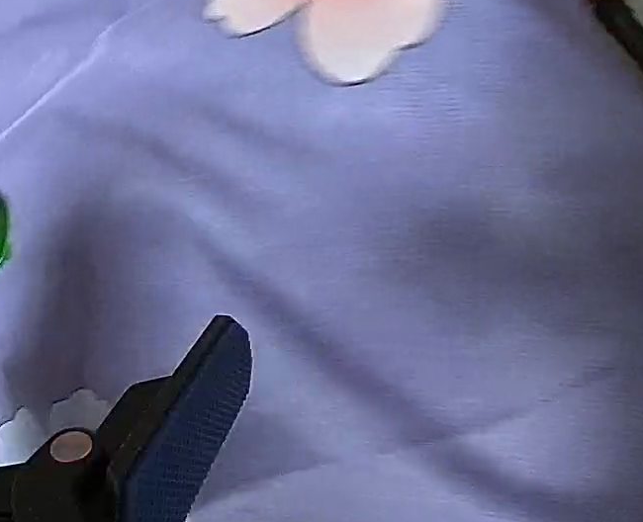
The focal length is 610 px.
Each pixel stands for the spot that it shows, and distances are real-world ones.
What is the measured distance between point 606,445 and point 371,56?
151 mm

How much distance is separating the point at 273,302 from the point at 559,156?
0.108 m

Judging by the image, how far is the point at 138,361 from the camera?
24.6 cm

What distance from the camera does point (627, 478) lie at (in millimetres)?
148

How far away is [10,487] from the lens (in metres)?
0.078

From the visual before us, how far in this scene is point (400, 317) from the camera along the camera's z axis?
190mm

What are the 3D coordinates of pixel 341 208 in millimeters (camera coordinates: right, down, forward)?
(7, -18, 207)

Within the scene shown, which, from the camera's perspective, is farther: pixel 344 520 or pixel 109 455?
pixel 344 520

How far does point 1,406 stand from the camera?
29.3 cm

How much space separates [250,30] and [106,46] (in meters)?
0.100

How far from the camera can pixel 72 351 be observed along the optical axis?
26.9 centimetres

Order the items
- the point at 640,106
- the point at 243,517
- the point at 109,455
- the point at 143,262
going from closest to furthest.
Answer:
the point at 109,455 < the point at 640,106 < the point at 243,517 < the point at 143,262

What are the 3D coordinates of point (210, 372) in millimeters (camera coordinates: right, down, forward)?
(-20, 19, 104)

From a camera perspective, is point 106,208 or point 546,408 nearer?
point 546,408

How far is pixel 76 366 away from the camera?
0.874 ft

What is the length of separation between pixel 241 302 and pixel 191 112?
0.287 feet

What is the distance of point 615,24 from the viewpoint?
0.624m

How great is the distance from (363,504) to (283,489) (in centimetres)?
3.0

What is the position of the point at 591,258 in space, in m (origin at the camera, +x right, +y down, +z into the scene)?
(0.077, 0.001, 0.163)

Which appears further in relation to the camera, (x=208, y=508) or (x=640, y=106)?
(x=208, y=508)

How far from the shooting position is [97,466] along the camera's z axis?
8.0 cm

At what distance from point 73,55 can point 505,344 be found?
0.893ft

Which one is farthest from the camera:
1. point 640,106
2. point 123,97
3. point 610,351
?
point 123,97
